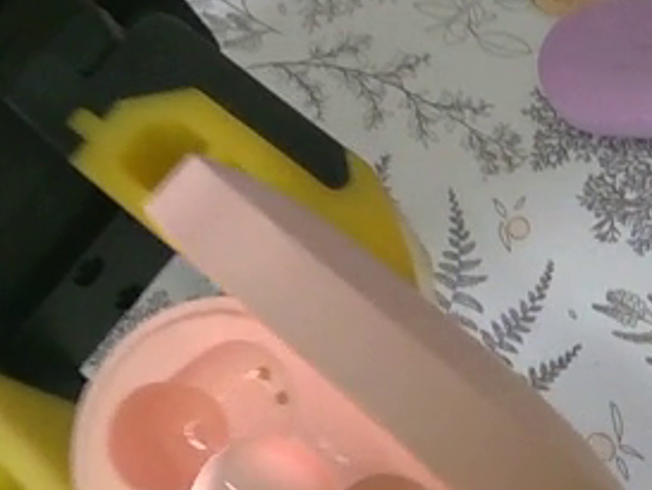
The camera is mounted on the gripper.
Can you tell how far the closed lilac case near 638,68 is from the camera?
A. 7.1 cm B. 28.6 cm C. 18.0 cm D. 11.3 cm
B.
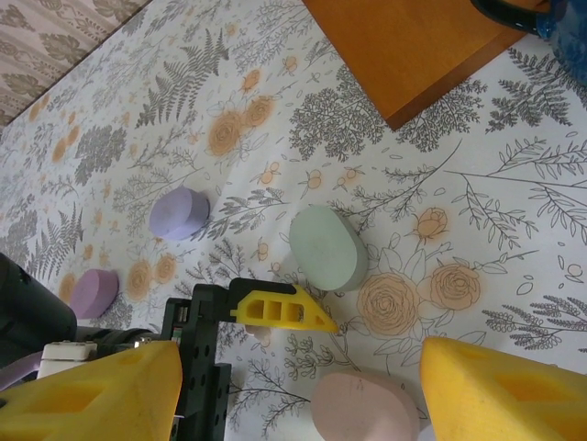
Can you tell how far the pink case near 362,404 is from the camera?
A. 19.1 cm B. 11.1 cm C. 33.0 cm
A.
